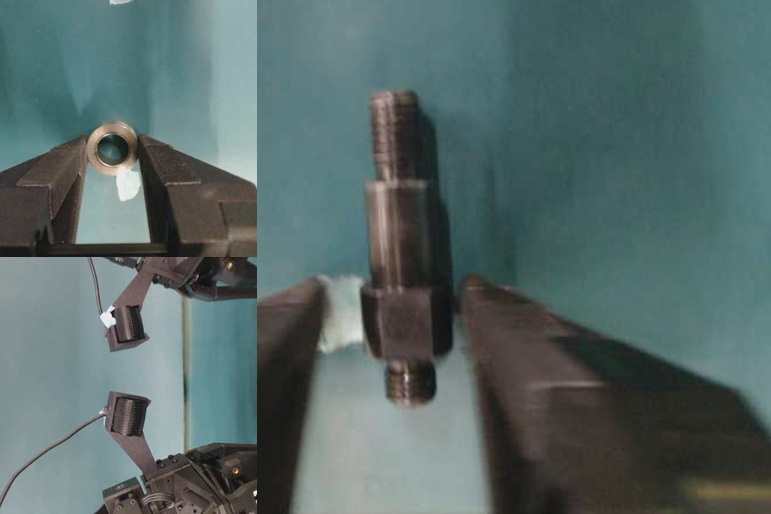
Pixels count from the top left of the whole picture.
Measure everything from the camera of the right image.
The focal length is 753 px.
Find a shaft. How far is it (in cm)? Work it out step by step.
Pixel: (400, 246)
Endpoints: (407, 91), (407, 403)
Span in the image = 403 - 91 = 312 px
Actual span ≈ 6.6 cm
Distance = focal length × actual span / span in the image = 753 × 6.6 / 312 = 15.9 cm
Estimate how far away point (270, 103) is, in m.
0.159
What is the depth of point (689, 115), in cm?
16.4
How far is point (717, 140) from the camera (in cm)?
16.5
